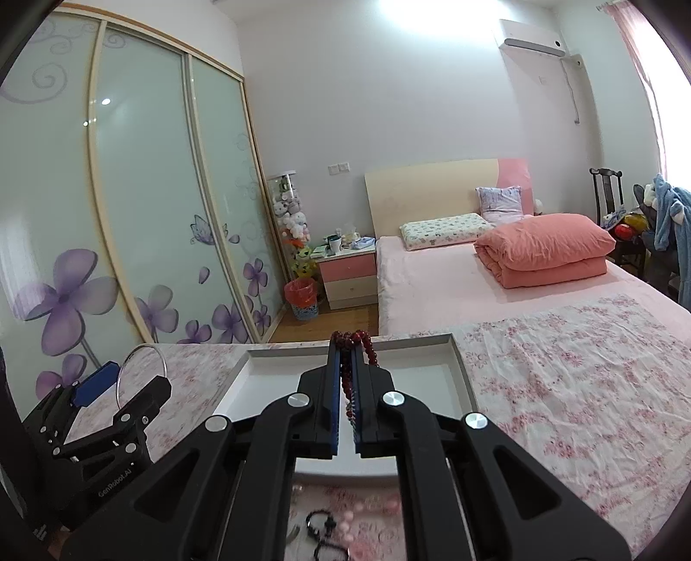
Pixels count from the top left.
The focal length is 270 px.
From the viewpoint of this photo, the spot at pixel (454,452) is 6 centimeters away.
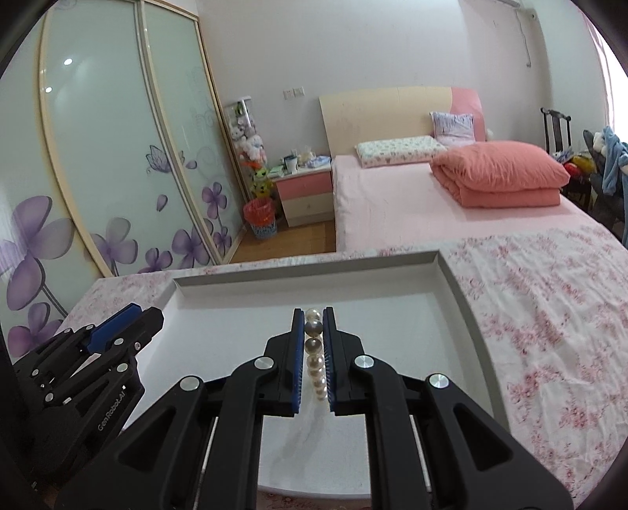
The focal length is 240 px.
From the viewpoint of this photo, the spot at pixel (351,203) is 119 centimeters away.
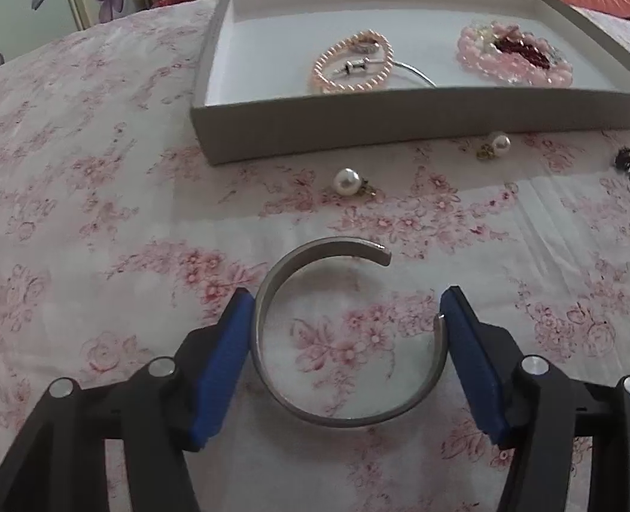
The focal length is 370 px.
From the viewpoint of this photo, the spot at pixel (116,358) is 13 centimeters away.
